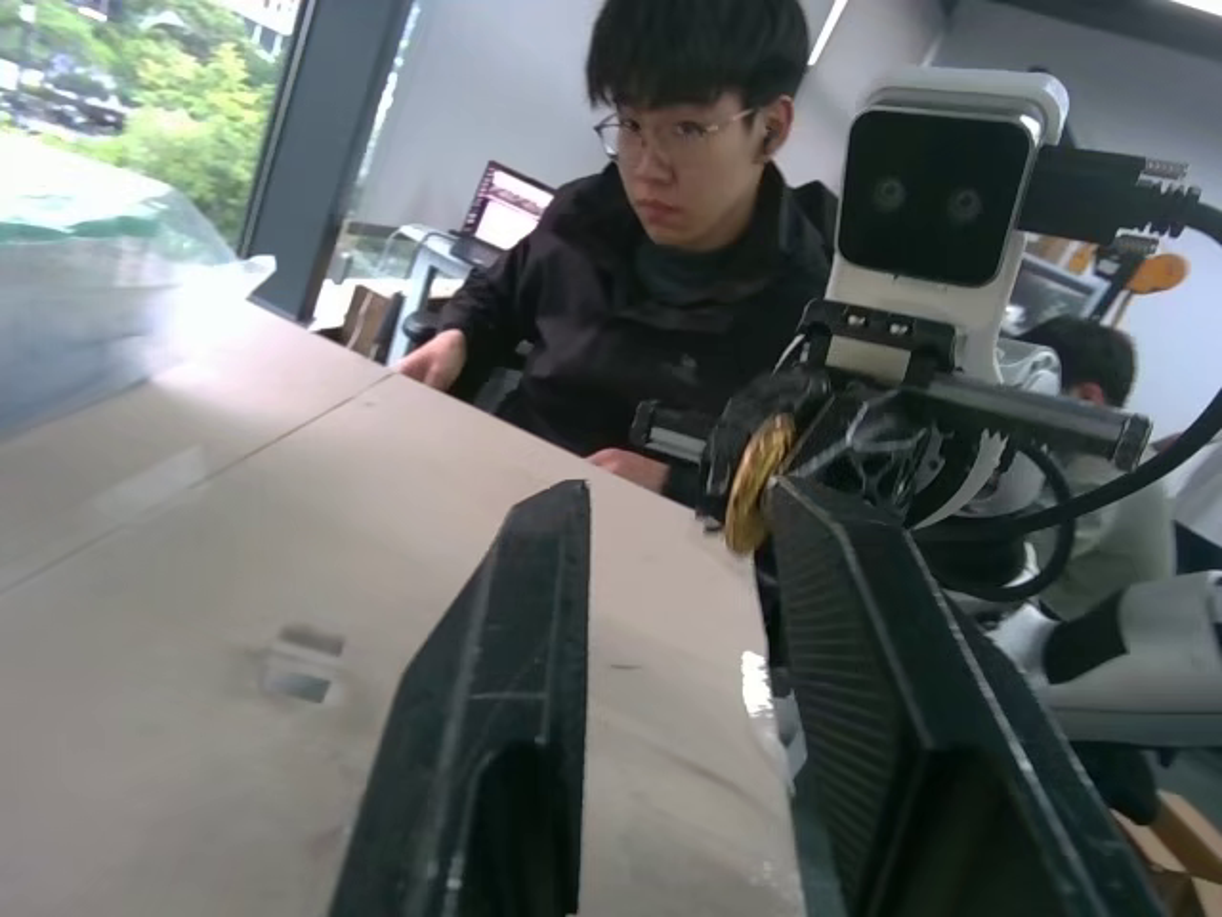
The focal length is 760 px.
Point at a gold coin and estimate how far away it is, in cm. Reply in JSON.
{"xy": [770, 447], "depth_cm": 13.2}
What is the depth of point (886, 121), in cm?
18.0
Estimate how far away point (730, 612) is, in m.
0.560
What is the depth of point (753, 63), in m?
0.709
